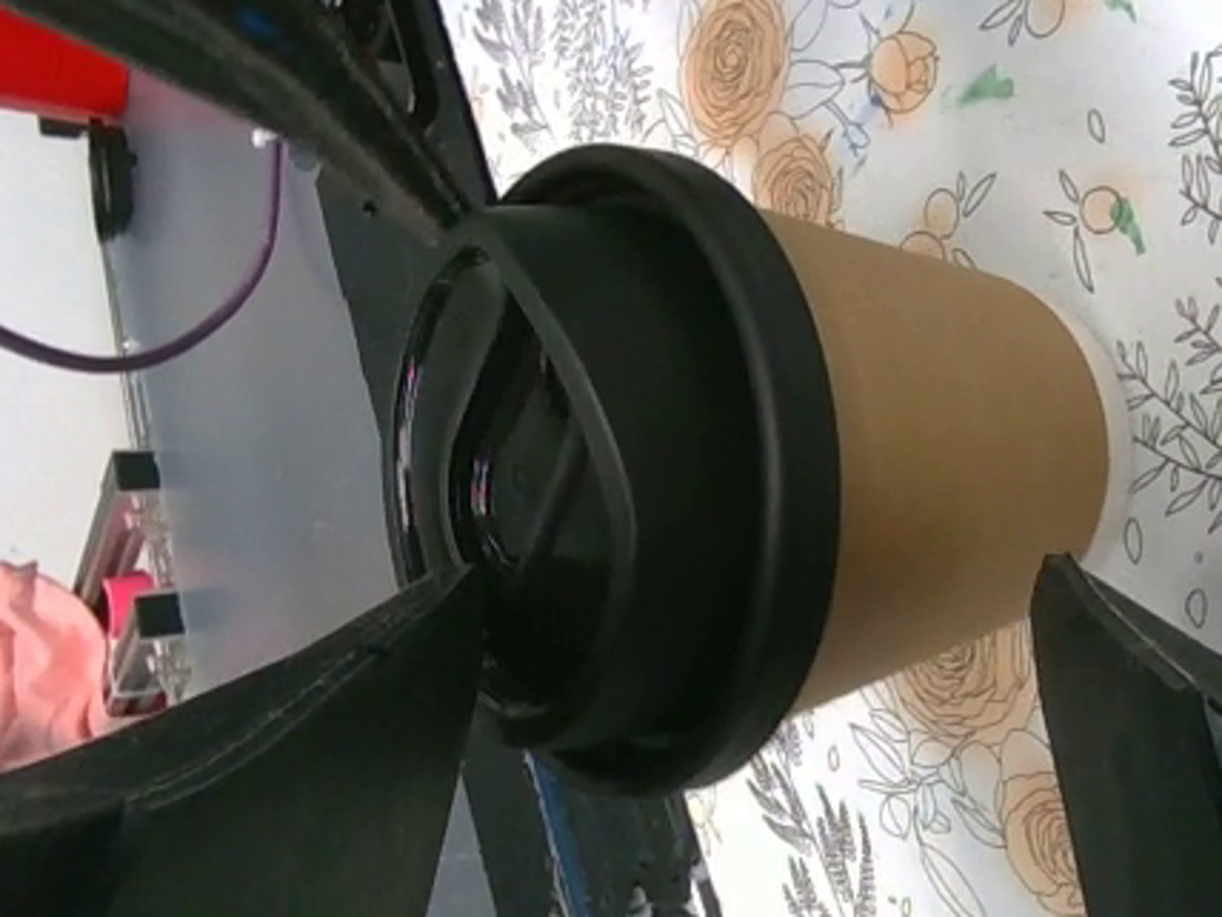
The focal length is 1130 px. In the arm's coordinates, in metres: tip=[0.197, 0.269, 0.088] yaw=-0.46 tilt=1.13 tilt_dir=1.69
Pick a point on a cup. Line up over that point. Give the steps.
Cup: pixel (955, 435)
Where the gripper would land: (758, 590)
Gap right in the picture ~ 0.013 m
Gap up in the picture ~ 0.020 m
Picture right, in the arm's axes = (cos(yaw), sin(yaw)) = (cos(-0.46), sin(-0.46)) = (0.896, -0.444)
Picture up, in the arm's axes = (-sin(yaw), cos(yaw)) = (0.444, 0.896)
Move = gap right * picture right + gap up * picture up = 0.013 * (0.896, -0.444) + 0.020 * (0.444, 0.896) = (0.021, 0.012) m
New position = tip + move = (0.197, 0.269) + (0.021, 0.012) = (0.218, 0.281) m
Distance to move = sqrt(0.021**2 + 0.012**2) = 0.024 m
Lined up before moving (within 0.02 m)? 0.024 >= 0.02, so no
